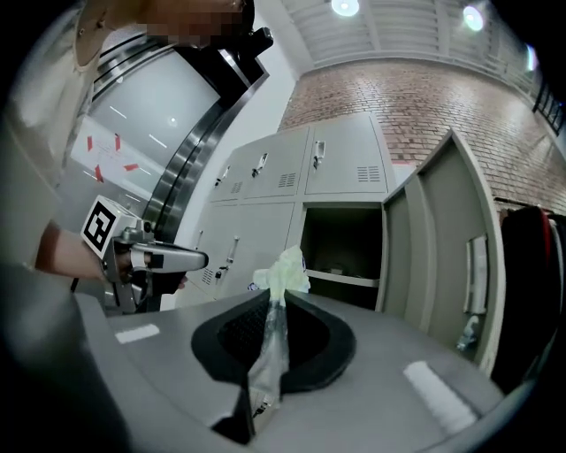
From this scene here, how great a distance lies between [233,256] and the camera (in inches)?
19.52

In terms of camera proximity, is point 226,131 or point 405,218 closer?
point 405,218

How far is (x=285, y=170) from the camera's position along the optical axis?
53.7 centimetres

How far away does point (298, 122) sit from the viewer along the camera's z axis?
4.347 ft

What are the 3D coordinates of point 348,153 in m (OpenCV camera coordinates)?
(0.239, -0.261, 0.429)

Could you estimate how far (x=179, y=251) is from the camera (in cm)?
15.8

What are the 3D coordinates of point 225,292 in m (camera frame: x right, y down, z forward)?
(-0.216, 0.258, 0.452)

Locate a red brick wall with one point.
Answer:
[424, 89]

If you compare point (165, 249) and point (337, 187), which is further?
point (337, 187)

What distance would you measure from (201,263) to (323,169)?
0.464 meters

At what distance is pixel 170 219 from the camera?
1.871 ft

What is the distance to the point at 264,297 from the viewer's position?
9.9cm

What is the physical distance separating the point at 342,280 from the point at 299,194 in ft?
1.018

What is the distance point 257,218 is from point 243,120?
1.015 meters

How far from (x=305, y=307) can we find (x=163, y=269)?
0.186 metres

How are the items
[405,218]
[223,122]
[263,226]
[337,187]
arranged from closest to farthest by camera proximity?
[405,218], [337,187], [263,226], [223,122]

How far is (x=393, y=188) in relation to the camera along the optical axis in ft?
1.043

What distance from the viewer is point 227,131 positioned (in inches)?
33.07
